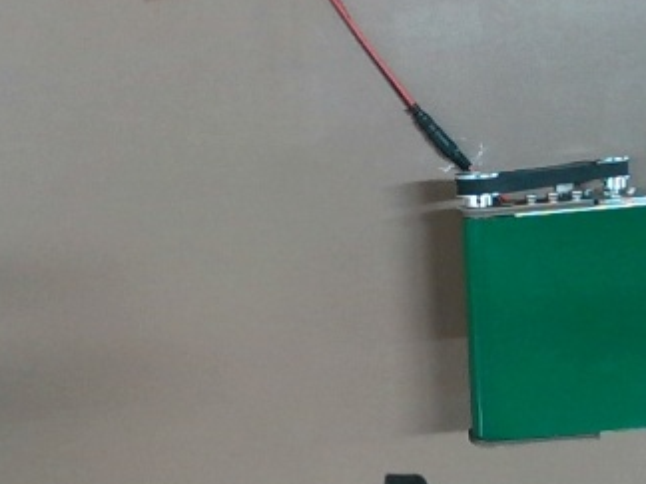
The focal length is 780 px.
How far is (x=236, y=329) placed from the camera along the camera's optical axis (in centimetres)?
57.0

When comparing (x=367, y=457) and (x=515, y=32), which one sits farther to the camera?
(x=367, y=457)

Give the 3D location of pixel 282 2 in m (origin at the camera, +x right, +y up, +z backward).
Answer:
(-0.029, 0.167, -0.534)

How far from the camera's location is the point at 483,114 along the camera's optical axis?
56.5 cm

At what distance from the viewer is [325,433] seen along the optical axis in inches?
23.30

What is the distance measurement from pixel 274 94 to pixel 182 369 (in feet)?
0.698

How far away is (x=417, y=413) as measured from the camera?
598mm

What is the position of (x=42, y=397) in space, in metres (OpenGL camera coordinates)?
(-0.209, -0.117, -0.561)

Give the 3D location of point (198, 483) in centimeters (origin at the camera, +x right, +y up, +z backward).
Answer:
(-9.5, -18.3, -58.6)

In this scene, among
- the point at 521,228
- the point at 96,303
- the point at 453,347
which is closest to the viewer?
the point at 521,228

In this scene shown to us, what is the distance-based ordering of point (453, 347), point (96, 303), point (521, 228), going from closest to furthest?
point (521, 228) → point (96, 303) → point (453, 347)

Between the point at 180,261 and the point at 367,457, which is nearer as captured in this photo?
the point at 180,261

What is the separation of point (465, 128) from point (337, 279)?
141 mm

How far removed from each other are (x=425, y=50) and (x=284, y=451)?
1.021ft

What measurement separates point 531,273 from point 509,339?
0.147ft

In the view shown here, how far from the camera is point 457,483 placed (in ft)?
2.004

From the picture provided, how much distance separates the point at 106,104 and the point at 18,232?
11.3 cm

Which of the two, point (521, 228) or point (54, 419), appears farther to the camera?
point (54, 419)

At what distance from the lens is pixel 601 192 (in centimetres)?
53.5

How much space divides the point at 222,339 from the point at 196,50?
0.211 meters

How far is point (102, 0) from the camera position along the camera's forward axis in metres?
0.519

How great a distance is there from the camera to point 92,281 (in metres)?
0.551

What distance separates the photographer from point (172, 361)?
569 millimetres
